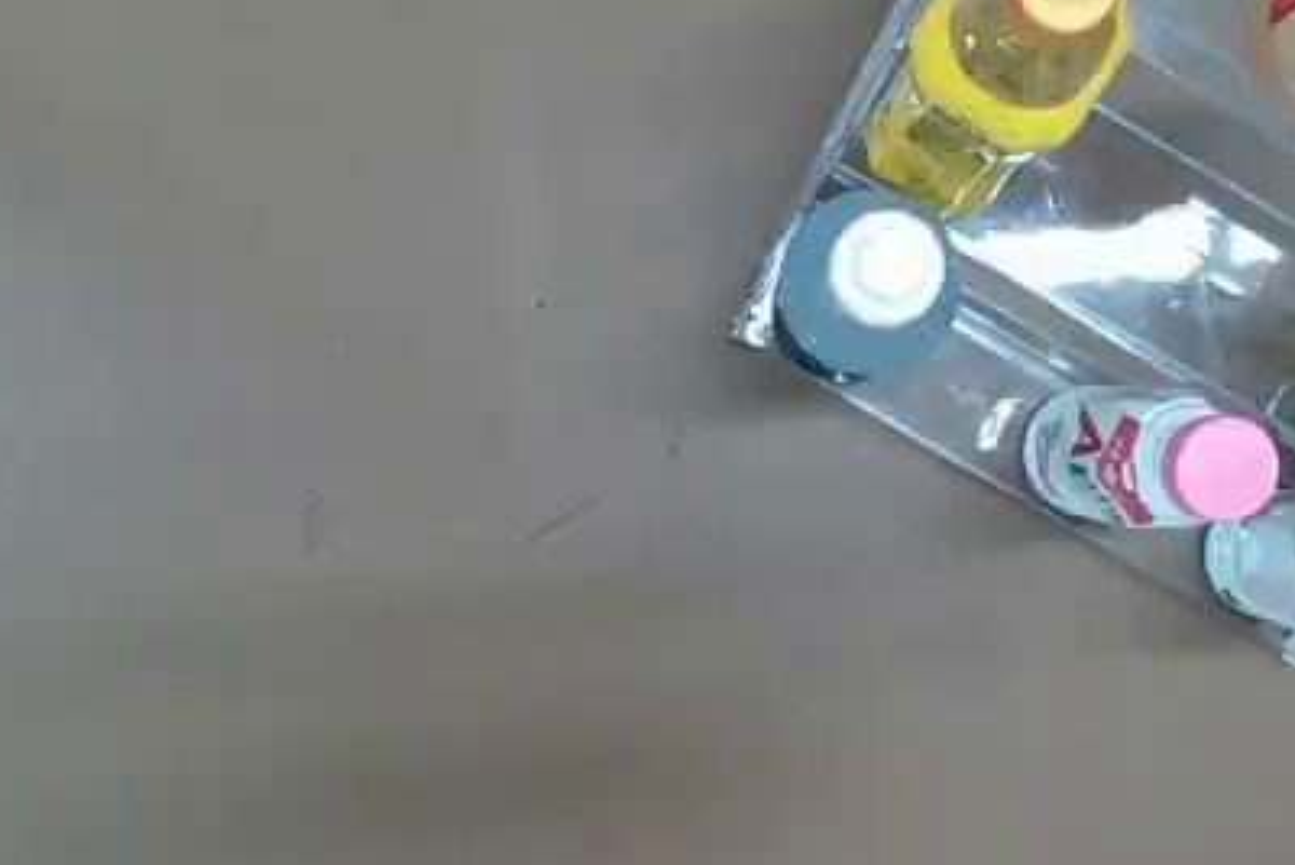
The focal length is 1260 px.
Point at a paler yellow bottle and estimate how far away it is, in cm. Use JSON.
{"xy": [1021, 30], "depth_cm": 34.6}
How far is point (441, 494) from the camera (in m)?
0.656
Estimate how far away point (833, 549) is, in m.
0.660
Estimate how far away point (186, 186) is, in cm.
64.1
